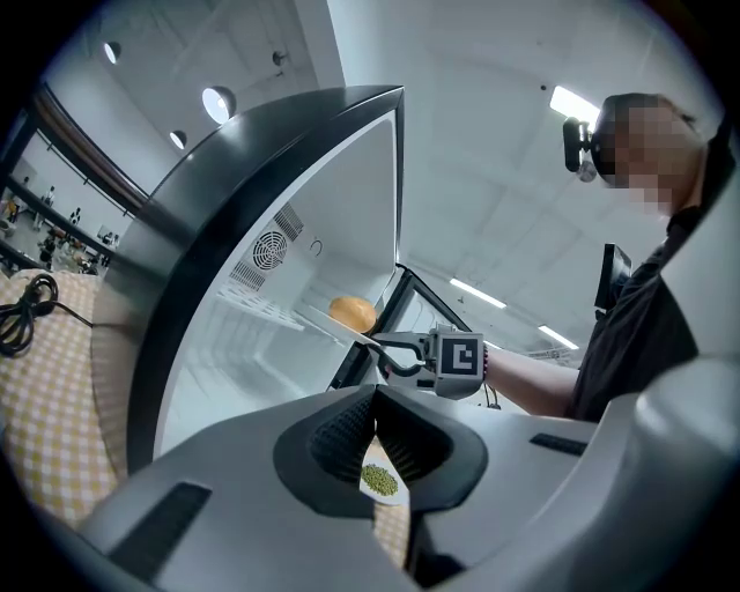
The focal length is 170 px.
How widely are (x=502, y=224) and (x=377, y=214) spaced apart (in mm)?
3345

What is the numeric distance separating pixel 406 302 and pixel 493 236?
11.097 feet

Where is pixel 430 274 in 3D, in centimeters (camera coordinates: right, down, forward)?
(168.5, -65.4, 482.2)

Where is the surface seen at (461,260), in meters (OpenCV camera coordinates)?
(2.088, -0.853, 3.741)

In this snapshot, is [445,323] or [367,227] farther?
[445,323]

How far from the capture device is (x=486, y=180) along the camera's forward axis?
2.058m

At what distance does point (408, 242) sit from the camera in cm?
401.9

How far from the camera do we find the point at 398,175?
21.5 cm

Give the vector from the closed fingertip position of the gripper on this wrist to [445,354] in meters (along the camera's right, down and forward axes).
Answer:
(0.079, 0.014, 0.082)

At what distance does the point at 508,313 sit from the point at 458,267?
216.9cm

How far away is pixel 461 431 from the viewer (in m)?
0.053

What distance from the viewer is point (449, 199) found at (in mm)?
2676

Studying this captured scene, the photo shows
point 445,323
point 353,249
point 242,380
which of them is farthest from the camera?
point 445,323

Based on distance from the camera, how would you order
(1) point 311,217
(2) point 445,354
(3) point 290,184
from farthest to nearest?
1. (1) point 311,217
2. (2) point 445,354
3. (3) point 290,184

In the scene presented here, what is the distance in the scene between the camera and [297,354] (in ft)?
1.407

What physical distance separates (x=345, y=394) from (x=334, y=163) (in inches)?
11.01

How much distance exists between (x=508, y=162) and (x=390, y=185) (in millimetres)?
2861

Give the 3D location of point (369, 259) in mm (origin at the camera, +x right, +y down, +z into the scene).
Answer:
(-6, -101, 459)

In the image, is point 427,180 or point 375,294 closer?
point 375,294

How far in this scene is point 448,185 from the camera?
8.079ft

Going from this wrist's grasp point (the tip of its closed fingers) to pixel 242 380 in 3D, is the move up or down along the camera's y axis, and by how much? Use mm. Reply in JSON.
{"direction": "down", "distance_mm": 119}

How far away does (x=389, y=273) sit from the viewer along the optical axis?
1.564ft

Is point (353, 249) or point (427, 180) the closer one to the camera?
point (353, 249)

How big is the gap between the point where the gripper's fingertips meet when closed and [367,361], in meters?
0.325

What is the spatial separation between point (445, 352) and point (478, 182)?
3098 millimetres

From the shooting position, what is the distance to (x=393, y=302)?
18.00 inches

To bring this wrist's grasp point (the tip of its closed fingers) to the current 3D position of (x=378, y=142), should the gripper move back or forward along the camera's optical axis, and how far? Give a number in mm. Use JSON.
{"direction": "forward", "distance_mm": 56}
